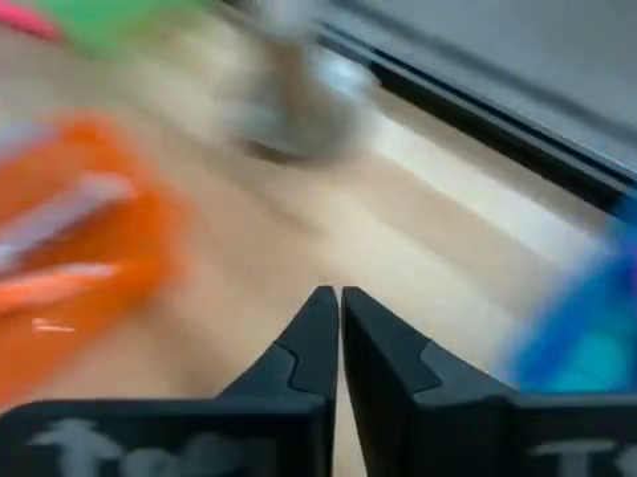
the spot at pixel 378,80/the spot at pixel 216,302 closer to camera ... spot at pixel 216,302
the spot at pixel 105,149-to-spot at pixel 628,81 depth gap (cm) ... 6.0
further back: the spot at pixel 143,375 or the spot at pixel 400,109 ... spot at pixel 400,109
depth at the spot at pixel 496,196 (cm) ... 28.1
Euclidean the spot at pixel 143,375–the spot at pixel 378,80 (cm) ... 26.0
